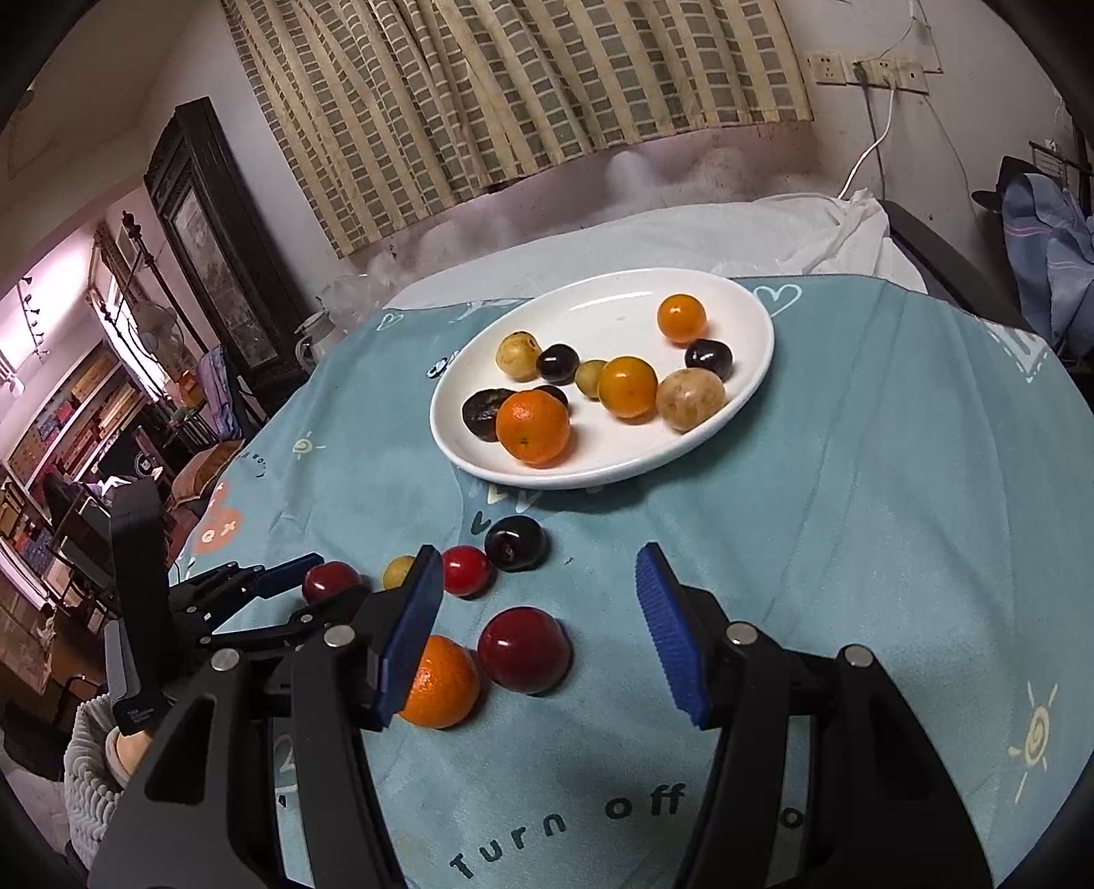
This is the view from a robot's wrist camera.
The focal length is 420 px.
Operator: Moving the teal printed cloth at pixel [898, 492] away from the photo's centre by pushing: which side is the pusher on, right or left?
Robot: left
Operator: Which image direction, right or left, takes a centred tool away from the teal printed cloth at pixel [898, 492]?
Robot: left
